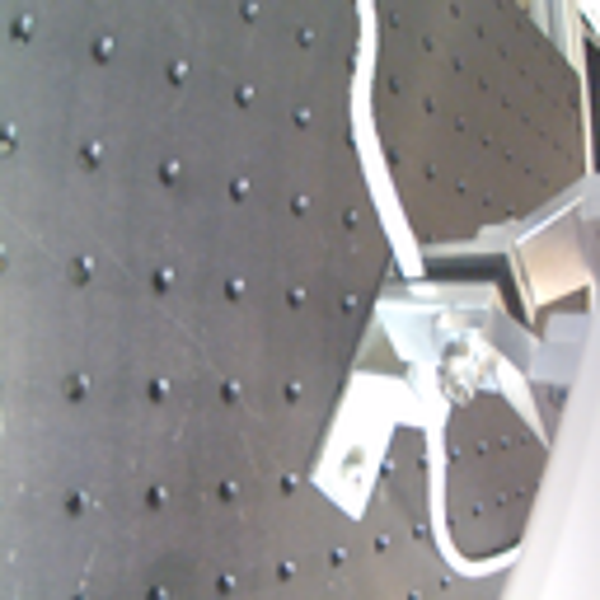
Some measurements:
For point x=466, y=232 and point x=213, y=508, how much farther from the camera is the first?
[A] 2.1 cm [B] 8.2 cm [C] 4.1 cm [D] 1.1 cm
[B] 8.2 cm
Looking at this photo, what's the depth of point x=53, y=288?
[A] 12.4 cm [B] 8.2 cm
[A] 12.4 cm
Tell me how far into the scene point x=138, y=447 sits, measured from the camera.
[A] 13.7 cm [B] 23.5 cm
[A] 13.7 cm
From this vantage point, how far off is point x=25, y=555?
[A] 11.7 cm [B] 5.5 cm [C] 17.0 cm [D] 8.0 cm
[A] 11.7 cm
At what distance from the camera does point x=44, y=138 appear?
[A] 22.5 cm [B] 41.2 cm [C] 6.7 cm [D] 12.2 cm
[D] 12.2 cm
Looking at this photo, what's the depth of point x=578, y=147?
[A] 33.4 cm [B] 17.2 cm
[A] 33.4 cm
